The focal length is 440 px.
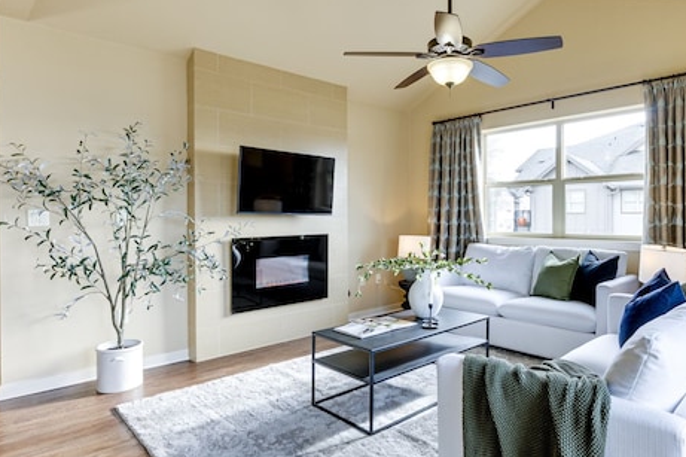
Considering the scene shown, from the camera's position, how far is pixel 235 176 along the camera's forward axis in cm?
422

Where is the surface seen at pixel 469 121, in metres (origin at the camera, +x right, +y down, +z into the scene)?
(1.50, -1.26, 5.15)

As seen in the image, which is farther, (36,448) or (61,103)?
(61,103)

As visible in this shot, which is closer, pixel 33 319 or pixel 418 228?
pixel 33 319

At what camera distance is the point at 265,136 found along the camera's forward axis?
443 cm

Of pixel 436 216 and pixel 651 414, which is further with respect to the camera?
pixel 436 216

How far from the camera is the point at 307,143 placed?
4739 millimetres

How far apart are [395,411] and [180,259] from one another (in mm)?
2289

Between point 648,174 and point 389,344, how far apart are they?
2960mm

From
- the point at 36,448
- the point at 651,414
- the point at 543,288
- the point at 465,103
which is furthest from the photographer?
the point at 465,103

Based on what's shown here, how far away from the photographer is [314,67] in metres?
4.67

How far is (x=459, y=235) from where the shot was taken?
17.2ft

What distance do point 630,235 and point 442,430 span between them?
348cm

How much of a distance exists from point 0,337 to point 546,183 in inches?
195

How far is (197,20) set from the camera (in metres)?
3.76

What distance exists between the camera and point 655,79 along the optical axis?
371 centimetres

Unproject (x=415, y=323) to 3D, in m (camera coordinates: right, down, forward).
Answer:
(0.51, 0.66, 3.04)

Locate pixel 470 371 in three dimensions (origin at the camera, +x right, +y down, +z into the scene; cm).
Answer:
(45, 50, 150)

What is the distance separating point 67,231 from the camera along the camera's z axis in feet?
11.6

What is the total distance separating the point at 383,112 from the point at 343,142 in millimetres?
1056

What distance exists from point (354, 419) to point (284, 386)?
2.55ft

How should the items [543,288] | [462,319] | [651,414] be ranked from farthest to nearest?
[543,288], [462,319], [651,414]

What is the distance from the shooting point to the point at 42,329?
3.46 meters
